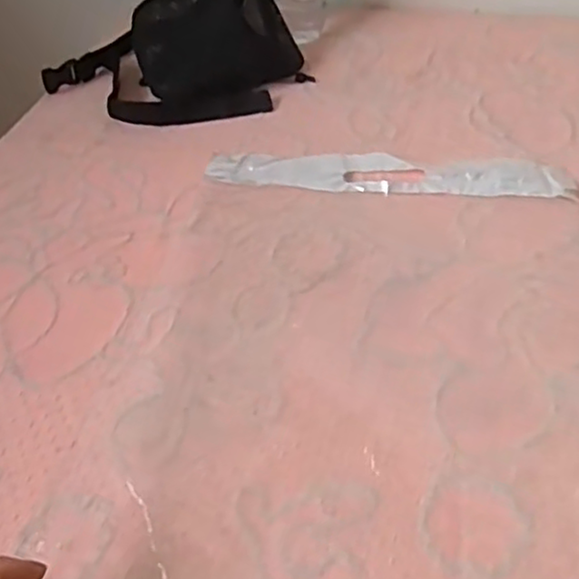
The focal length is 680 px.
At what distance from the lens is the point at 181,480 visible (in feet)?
1.284

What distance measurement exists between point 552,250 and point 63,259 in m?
0.374

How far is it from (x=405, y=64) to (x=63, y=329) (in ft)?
1.490

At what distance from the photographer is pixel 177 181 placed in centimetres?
59.5

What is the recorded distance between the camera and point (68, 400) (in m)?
0.441

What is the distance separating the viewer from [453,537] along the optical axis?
1.207 ft

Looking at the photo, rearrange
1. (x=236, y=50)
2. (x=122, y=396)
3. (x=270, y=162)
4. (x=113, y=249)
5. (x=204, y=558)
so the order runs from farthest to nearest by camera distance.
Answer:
(x=236, y=50) → (x=270, y=162) → (x=113, y=249) → (x=122, y=396) → (x=204, y=558)

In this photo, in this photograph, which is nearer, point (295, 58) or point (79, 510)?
point (79, 510)

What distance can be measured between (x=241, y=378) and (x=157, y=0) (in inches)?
20.49

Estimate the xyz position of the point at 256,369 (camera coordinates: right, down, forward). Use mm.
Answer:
(-22, 52, 448)

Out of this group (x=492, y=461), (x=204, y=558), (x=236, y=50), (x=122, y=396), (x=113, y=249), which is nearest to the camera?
(x=204, y=558)

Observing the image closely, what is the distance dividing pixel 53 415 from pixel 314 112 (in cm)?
38.6

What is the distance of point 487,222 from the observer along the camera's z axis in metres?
0.535

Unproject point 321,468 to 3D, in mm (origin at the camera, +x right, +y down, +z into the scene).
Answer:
(18, 103, 399)

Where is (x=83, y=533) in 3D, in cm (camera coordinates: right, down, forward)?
(-11.4, 13.4, 37.7)

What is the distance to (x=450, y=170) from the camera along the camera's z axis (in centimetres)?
57.2

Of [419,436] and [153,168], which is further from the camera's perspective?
[153,168]

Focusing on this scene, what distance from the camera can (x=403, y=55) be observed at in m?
0.732

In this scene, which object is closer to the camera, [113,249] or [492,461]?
[492,461]

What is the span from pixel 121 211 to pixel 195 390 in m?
0.203

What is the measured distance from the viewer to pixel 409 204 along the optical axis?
1.817ft

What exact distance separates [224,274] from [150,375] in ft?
0.333

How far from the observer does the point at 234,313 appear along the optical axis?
1.591 ft
